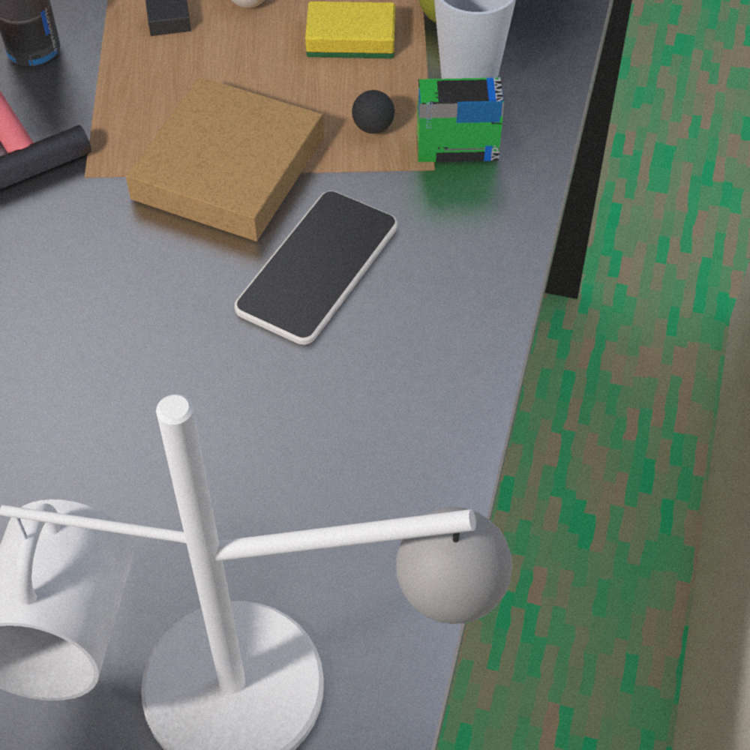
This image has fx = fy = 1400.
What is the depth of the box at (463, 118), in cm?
123.5
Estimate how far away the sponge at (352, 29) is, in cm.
135.2
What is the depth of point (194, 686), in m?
0.97
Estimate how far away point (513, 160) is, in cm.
128.0
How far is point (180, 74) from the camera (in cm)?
134.8
